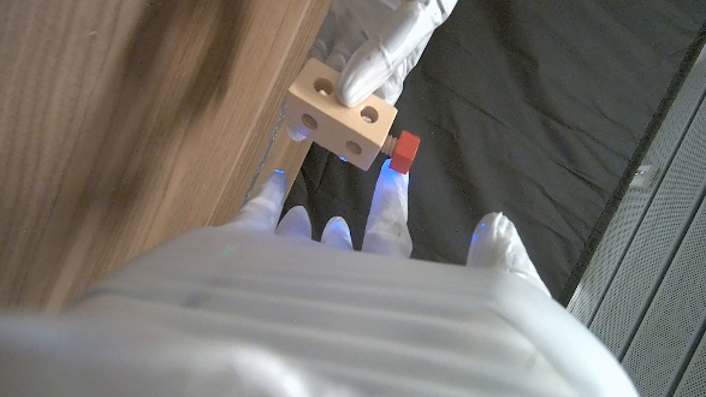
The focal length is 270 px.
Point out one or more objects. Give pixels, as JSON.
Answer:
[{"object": "red screw", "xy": [404, 150]}]

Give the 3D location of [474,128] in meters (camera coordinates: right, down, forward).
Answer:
(0.329, -0.175, 0.716)

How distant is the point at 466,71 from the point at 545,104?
234 mm

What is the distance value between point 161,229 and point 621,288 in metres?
1.87

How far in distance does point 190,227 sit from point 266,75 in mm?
204

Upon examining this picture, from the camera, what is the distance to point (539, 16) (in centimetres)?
70.0

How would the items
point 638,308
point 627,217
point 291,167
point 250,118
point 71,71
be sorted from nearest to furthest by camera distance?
1. point 71,71
2. point 250,118
3. point 291,167
4. point 638,308
5. point 627,217

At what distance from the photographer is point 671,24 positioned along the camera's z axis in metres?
0.69

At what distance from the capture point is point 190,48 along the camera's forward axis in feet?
0.73

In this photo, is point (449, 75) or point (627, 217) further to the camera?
point (627, 217)

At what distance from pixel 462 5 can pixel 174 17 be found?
28.89 inches

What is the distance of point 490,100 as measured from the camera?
71.5 cm

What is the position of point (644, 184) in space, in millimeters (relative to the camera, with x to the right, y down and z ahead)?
(1509, -65, 1344)

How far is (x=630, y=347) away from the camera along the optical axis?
1141 millimetres

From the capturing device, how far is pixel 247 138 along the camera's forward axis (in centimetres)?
37.8

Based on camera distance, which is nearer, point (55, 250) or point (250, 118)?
point (55, 250)

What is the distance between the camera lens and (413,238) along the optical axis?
0.72 metres

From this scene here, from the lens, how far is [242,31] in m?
0.27
